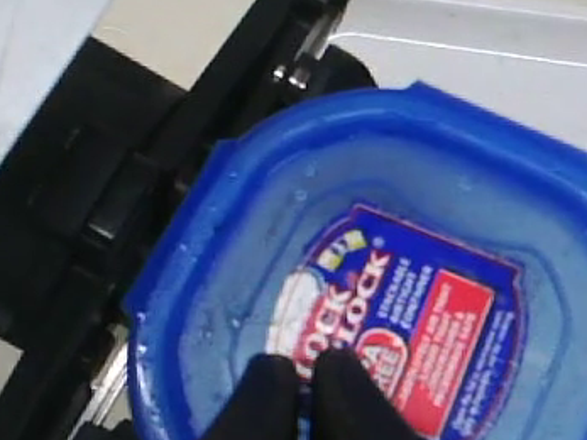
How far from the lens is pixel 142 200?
0.161 meters

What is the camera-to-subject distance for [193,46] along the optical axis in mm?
343

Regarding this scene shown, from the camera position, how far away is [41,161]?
16.2 centimetres

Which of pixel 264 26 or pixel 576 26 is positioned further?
pixel 576 26

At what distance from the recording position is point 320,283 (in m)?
0.150

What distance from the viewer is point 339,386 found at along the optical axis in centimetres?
10.3

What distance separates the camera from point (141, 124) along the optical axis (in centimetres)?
16.8

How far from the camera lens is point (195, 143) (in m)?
0.165

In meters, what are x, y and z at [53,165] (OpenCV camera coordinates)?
(-0.047, -0.011, 0.162)

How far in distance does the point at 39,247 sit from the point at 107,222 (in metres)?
0.015

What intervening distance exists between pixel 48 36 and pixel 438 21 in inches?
8.97

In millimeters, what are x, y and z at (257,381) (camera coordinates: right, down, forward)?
(-4, 20, 104)

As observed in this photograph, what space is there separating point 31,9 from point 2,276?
0.058m

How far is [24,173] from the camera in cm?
16.1

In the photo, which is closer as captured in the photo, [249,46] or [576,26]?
[249,46]

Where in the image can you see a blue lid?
(415, 320)

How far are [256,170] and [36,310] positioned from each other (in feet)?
0.170
